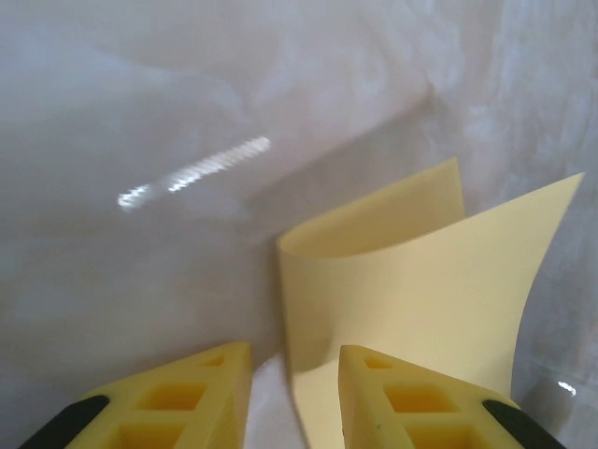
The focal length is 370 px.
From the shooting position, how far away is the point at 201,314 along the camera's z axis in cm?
8.8

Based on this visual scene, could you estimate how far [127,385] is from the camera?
68mm

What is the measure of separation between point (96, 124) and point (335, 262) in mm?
71

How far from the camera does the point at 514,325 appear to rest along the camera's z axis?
6.99 inches

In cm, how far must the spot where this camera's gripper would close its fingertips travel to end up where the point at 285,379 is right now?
1.3

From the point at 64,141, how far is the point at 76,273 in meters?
0.026

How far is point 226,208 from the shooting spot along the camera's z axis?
0.089 metres

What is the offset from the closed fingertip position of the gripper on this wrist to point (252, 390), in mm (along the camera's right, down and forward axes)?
(-11, 9, 4)

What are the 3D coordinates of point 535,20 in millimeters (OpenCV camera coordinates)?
(112, -96, 168)

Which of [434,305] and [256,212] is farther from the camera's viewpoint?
[434,305]

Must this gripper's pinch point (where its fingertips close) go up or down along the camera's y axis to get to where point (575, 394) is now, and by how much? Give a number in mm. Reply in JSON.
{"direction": "down", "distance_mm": 70}

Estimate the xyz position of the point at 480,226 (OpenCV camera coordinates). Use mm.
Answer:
(79, 0, 154)

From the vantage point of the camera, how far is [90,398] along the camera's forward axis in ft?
0.209

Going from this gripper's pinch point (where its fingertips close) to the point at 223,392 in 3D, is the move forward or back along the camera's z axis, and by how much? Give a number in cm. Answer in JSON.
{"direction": "back", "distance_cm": 2.7}

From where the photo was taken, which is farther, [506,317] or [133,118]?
[506,317]

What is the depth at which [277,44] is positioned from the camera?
9.4 centimetres

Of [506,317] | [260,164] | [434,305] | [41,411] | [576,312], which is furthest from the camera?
[576,312]

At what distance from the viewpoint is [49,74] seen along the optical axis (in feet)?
0.221

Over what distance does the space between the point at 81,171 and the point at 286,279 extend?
0.181ft

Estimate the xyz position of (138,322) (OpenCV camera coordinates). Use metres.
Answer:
(-0.034, 0.021, 0.080)

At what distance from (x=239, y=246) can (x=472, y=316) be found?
0.113m

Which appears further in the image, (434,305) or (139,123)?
(434,305)

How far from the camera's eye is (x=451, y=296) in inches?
5.65

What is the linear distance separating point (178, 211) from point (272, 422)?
6.4 centimetres

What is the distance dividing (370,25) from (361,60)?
0.012m

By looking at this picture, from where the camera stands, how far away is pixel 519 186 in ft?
0.560

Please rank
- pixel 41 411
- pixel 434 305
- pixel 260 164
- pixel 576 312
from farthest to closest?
pixel 576 312, pixel 434 305, pixel 260 164, pixel 41 411
